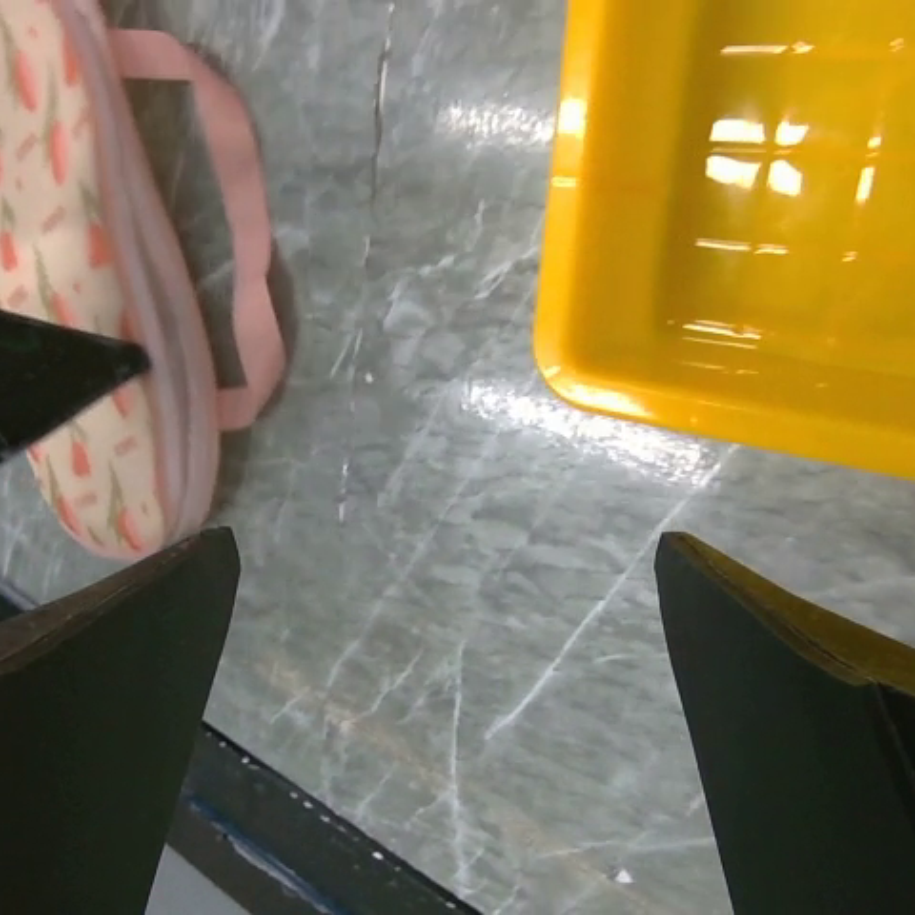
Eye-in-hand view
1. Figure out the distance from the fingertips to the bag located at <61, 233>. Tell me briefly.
30.2cm from the fingertips.
